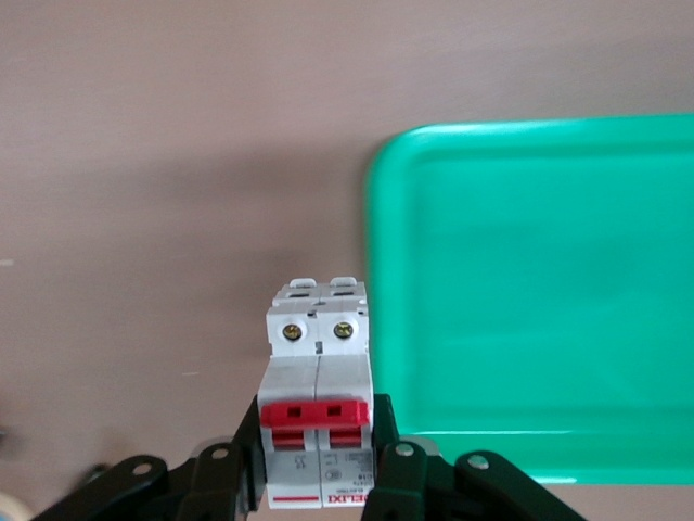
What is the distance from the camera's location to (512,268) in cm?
29.5

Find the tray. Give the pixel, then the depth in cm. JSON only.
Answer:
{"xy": [543, 293], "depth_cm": 29.9}

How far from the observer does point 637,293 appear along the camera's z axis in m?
0.296

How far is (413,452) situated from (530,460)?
26.2 centimetres

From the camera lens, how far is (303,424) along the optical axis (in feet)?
0.420

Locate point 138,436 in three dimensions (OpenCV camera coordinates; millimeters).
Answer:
(-181, 150, 357)

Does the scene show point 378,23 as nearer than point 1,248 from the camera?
Yes

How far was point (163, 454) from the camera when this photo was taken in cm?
36.2

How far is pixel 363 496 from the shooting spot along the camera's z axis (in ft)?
0.452

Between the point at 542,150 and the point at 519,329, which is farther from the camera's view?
the point at 519,329

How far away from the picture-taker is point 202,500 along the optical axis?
8.9 centimetres

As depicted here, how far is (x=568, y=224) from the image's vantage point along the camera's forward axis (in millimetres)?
282

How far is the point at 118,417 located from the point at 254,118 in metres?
0.273

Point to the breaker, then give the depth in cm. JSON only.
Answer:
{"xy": [317, 433], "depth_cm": 13.4}

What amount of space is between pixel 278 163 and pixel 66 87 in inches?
5.66

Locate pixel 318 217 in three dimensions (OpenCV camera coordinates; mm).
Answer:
(-21, -31, 289)

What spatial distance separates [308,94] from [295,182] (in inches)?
2.21

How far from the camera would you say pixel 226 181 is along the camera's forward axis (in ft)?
0.932
